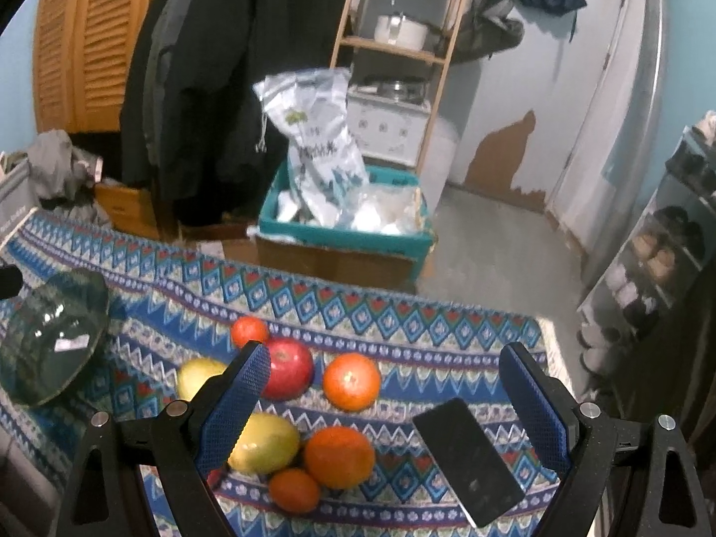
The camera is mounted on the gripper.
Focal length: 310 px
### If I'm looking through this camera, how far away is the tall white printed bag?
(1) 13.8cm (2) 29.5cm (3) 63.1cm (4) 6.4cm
(3) 63.1cm

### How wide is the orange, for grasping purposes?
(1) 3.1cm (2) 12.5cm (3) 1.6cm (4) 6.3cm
(4) 6.3cm

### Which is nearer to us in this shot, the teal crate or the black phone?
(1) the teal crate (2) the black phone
(2) the black phone

